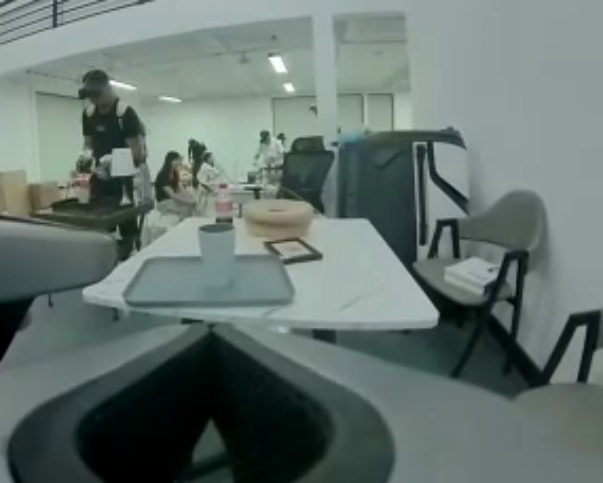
What distance is the tray from the camera at? Not visible? Then just say "null".

67 centimeters

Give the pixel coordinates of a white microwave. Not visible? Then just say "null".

null

I'd like to know which is nearer the camera: point <60, 94> or point <468, 350>.

Point <468, 350>

